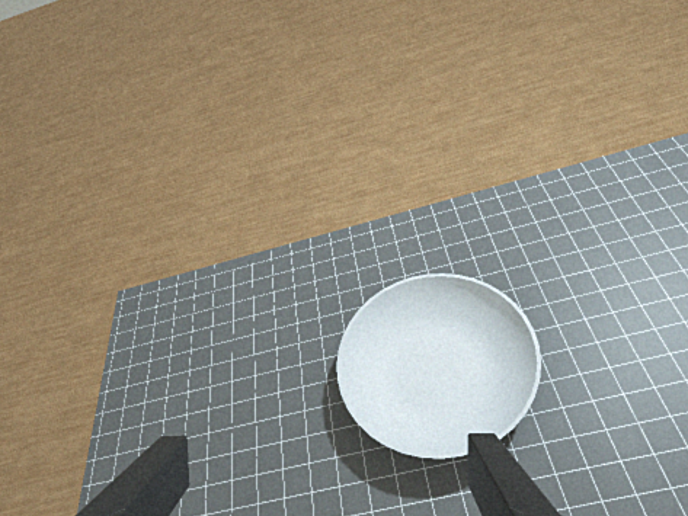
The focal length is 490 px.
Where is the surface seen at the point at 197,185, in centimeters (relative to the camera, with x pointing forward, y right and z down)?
(211.4, -62.7, -30.9)

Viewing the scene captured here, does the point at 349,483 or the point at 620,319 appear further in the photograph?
the point at 620,319

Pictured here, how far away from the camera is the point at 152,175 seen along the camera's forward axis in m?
2.245

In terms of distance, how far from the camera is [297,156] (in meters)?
2.058

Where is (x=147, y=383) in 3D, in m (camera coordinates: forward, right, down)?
(0.505, -0.204, 0.130)

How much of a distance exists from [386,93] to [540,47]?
0.661m

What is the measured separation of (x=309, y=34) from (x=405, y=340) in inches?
100.26

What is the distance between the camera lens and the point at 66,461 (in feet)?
4.779

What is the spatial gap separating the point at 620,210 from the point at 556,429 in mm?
237

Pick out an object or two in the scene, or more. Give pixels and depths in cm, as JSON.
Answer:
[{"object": "bowl", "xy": [438, 365], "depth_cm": 43.1}]

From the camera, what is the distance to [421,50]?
229.4 cm

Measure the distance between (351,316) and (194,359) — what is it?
0.171 meters

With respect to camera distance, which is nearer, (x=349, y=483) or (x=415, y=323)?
(x=349, y=483)

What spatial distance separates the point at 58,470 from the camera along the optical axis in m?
1.445

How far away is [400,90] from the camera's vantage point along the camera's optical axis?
214.7 centimetres

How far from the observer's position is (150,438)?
1.525 ft

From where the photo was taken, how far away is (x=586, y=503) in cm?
34.3
